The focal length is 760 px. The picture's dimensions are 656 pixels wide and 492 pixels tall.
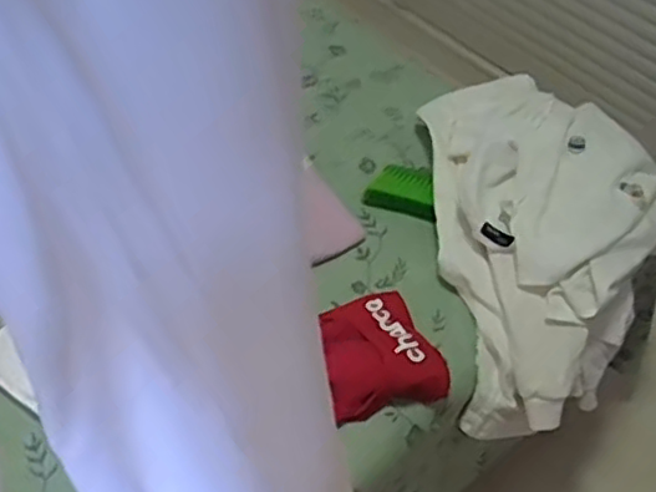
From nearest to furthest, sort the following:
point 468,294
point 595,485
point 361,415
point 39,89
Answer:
point 39,89 → point 361,415 → point 468,294 → point 595,485

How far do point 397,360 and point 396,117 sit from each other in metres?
0.545

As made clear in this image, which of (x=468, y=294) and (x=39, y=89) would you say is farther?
(x=468, y=294)

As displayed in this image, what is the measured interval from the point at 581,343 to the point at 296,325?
2.521 ft

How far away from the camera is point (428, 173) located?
1.287m

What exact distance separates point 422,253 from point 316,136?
1.120ft

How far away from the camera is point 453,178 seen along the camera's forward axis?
1.214 meters

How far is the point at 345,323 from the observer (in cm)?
105.4

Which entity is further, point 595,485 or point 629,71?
point 629,71

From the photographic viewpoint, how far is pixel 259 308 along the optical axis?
40.8 cm

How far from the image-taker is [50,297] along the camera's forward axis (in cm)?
33.8

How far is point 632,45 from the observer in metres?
1.806

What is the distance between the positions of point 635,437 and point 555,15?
42.41 inches

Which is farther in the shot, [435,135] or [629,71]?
[629,71]

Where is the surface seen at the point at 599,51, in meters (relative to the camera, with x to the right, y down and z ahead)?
(0.694, -0.497, 1.893)

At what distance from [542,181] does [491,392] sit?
0.326m

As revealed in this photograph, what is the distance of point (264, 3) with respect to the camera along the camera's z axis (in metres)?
0.330

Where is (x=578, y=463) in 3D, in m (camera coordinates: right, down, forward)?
(0.485, 0.422, 1.456)

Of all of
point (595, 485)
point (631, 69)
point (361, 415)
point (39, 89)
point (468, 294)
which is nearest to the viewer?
point (39, 89)

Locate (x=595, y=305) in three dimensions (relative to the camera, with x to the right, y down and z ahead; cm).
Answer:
(38.3, 8.6, 106.8)

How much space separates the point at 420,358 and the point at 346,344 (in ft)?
0.330

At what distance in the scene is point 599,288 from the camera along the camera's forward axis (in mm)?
1066

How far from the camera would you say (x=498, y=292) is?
43.41 inches
